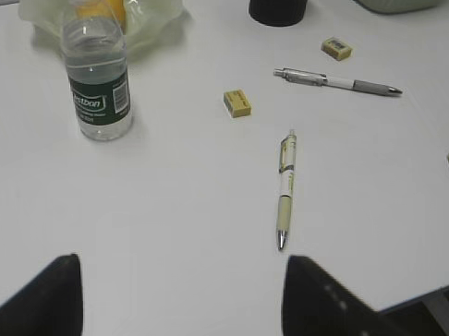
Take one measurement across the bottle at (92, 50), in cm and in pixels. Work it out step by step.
True size: about 5.7 cm
Edges: (64, 57), (125, 43)
Size in pixels = sqrt((125 - 64)^2 + (57 - 43)^2) = 63 px
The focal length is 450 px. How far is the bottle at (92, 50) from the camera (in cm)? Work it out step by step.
Depth = focal length * true size / size in pixels = 450 * 5.7 / 63 = 40.7 cm
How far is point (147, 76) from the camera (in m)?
0.552
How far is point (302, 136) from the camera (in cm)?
48.2
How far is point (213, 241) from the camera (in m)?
0.397
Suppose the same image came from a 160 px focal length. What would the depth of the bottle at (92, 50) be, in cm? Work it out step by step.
Depth = focal length * true size / size in pixels = 160 * 5.7 / 63 = 14.5 cm
